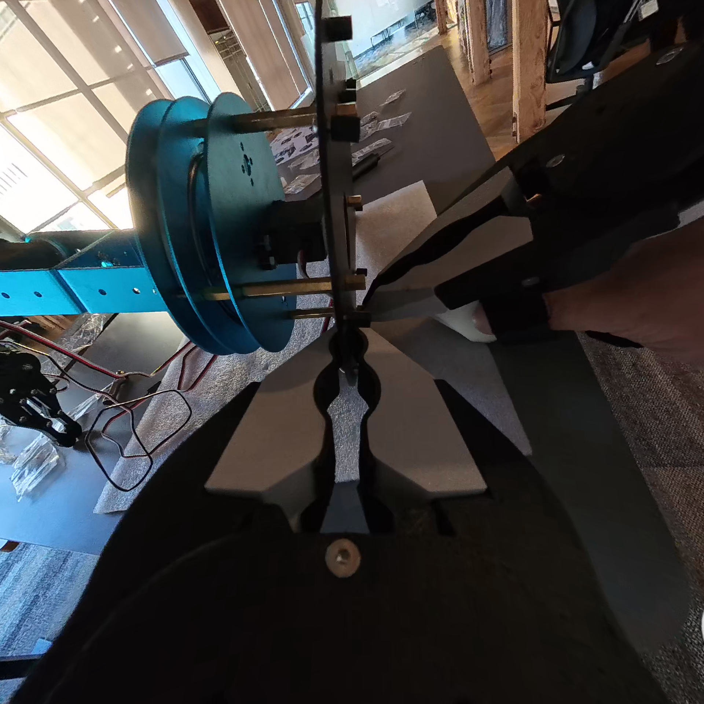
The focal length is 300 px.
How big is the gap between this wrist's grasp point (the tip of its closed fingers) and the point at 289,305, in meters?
0.037

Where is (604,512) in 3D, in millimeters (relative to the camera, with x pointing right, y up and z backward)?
(91, -58, -107)

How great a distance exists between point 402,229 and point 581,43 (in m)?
2.915

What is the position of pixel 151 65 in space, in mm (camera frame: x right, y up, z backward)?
(-2857, 4078, -4203)

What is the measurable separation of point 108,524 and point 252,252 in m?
0.217

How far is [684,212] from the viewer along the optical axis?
8.4 centimetres

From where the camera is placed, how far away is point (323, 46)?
0.276 feet

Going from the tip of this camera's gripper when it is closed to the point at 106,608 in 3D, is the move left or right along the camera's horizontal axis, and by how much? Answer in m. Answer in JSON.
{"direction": "left", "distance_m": 0.039}

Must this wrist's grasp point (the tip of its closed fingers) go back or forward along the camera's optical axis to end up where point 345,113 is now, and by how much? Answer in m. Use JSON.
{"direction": "back", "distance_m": 0.051}

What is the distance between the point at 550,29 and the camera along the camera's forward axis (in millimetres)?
2252

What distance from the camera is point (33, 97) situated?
119.26 inches

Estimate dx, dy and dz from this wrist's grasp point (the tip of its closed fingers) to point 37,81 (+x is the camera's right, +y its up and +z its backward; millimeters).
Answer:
(-3273, 2794, -2919)

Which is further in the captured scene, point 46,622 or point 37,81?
point 37,81

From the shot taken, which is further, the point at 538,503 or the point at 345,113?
the point at 345,113

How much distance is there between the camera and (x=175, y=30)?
4621 millimetres

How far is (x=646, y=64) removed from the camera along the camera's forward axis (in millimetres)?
105

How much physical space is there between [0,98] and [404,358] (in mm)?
4934

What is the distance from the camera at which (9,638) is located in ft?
4.591

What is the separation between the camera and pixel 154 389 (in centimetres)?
28.7

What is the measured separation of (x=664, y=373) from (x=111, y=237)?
1504mm

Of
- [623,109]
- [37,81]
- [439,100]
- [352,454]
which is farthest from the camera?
[37,81]

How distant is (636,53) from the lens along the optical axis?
7.930 feet

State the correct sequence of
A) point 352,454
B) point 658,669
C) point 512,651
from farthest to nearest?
1. point 658,669
2. point 352,454
3. point 512,651

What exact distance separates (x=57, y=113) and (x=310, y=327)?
16.493ft

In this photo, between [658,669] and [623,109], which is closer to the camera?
[623,109]

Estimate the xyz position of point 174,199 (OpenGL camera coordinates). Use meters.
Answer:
(-0.062, 0.054, -0.104)

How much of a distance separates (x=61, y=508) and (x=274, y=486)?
286 mm
